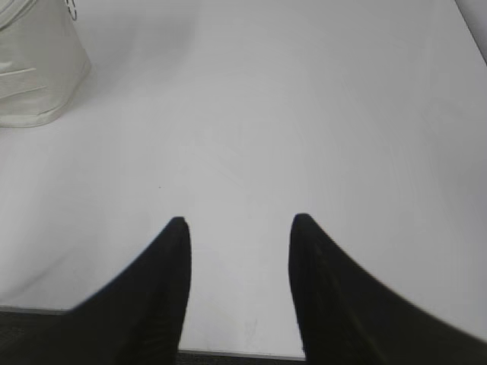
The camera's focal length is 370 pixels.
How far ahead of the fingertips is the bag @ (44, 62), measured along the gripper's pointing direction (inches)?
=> The bag @ (44, 62) is 10.6 in ahead.
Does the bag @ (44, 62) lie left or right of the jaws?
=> left
